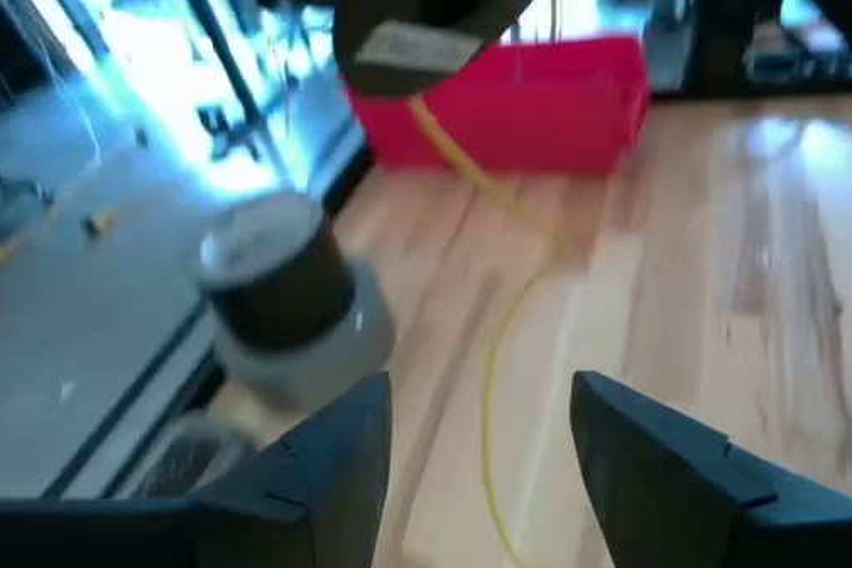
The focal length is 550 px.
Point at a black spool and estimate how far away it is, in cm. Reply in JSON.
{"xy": [274, 278], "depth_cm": 35.5}
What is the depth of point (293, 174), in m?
2.50
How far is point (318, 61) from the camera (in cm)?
342.4
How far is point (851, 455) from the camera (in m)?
0.31
